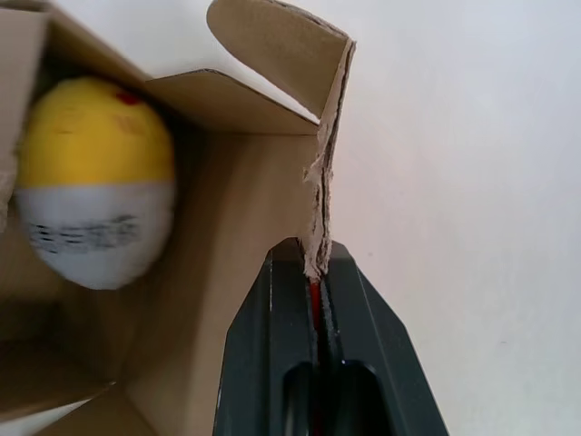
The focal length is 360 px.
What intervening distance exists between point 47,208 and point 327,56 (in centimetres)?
10.9

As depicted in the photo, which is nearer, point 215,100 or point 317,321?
point 317,321

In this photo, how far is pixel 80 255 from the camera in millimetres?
132

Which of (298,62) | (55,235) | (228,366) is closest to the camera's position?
(228,366)

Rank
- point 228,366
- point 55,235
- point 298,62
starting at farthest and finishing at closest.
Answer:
point 55,235
point 298,62
point 228,366

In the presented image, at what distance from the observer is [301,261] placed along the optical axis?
0.073 meters

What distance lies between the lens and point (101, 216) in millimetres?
129

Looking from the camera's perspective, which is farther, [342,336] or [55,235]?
[55,235]

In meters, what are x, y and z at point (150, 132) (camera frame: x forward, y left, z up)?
(0.136, 0.052, 0.033)

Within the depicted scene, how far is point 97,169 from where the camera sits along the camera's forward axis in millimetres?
126

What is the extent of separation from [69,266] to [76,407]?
2.17 inches

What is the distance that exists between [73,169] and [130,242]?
33 millimetres

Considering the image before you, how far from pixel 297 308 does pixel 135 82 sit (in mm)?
121

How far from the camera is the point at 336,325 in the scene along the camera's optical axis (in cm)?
6.1

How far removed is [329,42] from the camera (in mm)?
76

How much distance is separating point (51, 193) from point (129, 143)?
0.032 m

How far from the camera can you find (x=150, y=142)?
13.7 cm

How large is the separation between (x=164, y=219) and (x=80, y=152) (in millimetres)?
40

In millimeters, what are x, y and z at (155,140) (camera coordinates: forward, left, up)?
(136, 50, 30)

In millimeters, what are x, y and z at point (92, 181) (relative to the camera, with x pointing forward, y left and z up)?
(125, 68, 13)

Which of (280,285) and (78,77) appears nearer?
(280,285)

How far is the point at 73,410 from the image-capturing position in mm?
135

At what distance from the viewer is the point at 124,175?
0.130 meters
